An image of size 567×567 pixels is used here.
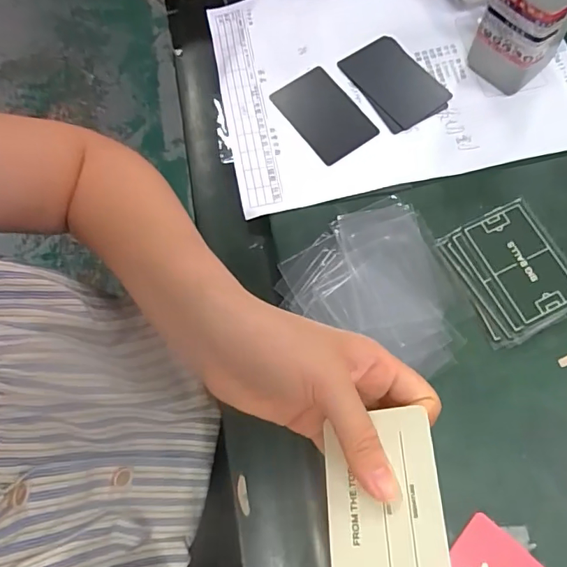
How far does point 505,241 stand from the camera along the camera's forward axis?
33.5 cm

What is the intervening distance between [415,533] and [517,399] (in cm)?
14.0

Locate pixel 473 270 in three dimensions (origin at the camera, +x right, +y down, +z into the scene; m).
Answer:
(0.136, -0.009, 0.333)

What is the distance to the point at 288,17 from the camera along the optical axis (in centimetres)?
41.7

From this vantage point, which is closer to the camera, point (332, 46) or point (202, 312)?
point (202, 312)

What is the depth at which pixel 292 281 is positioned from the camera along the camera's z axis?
1.127 feet

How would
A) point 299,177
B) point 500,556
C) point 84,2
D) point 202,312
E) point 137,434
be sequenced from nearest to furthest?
point 202,312
point 500,556
point 137,434
point 299,177
point 84,2

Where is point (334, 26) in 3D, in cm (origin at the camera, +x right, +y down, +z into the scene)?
(4.5, -22.4, 41.1)

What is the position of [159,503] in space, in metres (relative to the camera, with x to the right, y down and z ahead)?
(-0.082, 0.146, 0.331)

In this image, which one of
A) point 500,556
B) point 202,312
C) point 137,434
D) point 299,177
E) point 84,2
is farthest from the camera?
point 84,2

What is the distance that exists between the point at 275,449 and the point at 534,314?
19.9 centimetres

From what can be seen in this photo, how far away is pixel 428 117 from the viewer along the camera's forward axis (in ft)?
1.240

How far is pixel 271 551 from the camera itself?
31.0 centimetres

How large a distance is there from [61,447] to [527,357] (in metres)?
0.293

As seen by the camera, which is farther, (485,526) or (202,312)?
(485,526)

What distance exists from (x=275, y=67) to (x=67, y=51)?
135.1cm

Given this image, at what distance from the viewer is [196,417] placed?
1.180 ft

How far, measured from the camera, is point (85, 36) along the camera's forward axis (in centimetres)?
150.1

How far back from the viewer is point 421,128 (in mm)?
376

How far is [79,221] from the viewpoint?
0.334m

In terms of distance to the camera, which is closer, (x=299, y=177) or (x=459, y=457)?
(x=459, y=457)

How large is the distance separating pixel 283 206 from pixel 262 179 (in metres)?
0.029

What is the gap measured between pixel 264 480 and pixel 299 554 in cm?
4.9
